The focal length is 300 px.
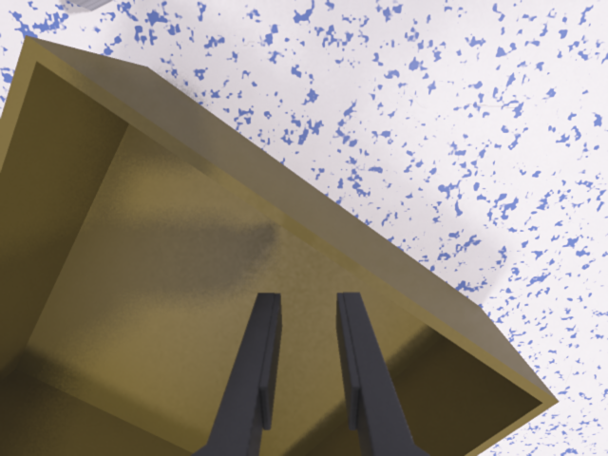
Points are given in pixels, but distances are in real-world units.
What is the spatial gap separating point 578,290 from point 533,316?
1.16 inches

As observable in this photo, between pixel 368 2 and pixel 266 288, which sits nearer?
pixel 368 2

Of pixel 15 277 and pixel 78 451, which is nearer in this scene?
pixel 15 277

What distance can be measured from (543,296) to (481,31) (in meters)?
0.158

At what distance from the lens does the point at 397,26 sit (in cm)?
13.9

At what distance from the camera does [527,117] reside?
0.151 metres

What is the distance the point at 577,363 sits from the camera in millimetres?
205

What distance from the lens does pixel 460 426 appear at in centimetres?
15.5

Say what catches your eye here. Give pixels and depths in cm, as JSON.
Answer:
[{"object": "bin", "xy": [185, 275], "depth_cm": 18.9}]

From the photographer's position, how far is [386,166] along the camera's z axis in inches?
6.39

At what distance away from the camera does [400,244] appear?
17.9 centimetres

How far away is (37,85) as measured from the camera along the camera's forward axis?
0.310ft

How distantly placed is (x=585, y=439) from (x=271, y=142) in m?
0.323

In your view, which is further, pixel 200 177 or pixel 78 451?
pixel 78 451

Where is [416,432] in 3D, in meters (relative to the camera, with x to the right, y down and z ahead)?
(0.065, 0.119, 0.174)

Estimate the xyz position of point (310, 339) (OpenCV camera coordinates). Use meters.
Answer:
(0.004, 0.076, 0.204)

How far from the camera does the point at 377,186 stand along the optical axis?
16.7 cm

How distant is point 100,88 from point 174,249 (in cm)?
10.8
